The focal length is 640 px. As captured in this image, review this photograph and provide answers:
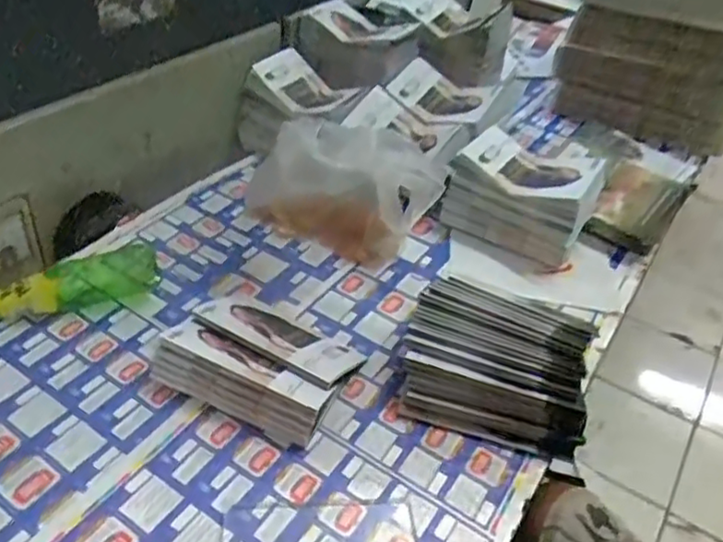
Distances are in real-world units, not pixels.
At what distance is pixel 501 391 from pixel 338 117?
1.658 feet

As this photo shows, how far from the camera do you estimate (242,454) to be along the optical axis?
0.607 meters

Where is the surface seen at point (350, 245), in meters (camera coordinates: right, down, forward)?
(-0.015, -0.035, 0.880)

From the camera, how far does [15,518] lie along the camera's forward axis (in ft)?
1.737

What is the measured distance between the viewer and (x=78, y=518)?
1.750 feet

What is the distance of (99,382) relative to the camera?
64.8 centimetres

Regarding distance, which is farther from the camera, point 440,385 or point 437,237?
point 437,237

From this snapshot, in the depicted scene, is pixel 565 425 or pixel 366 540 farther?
pixel 565 425

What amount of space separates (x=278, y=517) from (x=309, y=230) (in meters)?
0.426

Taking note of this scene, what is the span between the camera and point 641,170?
99.6 centimetres

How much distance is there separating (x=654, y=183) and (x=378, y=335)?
1.568 ft

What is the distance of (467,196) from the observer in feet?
2.976

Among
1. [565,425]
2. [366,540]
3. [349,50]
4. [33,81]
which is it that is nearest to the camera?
[366,540]

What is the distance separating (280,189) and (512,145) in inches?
13.83

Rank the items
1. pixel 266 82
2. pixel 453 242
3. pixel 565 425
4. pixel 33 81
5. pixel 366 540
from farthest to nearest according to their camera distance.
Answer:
pixel 266 82
pixel 453 242
pixel 33 81
pixel 565 425
pixel 366 540

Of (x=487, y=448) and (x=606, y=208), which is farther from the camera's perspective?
(x=606, y=208)

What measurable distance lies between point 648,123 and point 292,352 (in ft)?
3.184

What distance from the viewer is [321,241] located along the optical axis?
0.884m

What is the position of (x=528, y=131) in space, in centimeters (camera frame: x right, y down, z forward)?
(31.8, -26.7, 125.2)

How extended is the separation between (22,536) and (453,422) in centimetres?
40.5

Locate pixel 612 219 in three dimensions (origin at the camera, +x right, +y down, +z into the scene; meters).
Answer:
(0.356, -0.073, 0.940)

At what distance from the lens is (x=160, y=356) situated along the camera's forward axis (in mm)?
633

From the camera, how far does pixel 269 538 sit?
540 mm
